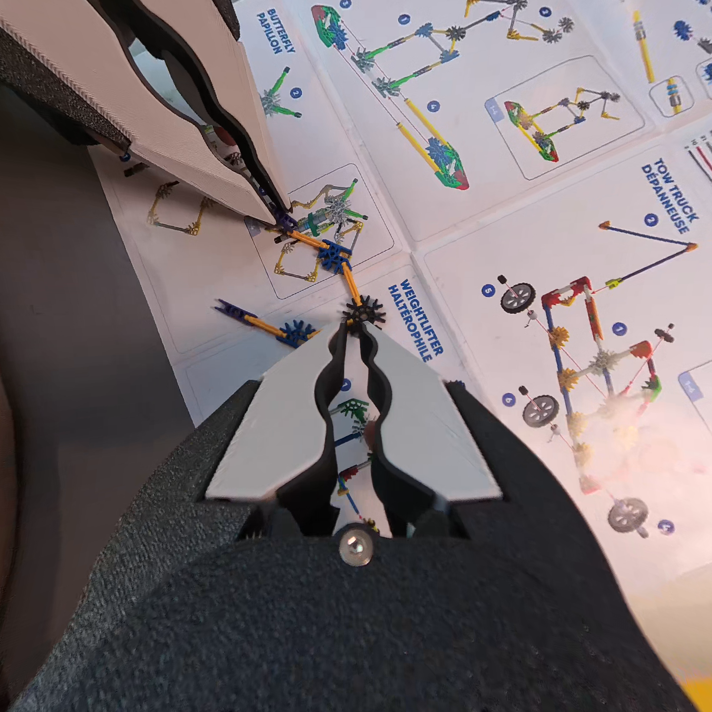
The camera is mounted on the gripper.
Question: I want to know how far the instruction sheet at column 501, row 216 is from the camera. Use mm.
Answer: Approximately 158 mm

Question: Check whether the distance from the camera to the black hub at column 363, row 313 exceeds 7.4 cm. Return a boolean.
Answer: True

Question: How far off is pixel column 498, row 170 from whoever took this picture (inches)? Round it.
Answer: Approximately 6 in

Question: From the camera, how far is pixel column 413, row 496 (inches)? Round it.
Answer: Approximately 3 in

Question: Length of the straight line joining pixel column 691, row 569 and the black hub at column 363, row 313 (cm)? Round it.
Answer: Approximately 19 cm

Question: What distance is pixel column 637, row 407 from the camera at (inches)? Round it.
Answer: Approximately 6 in

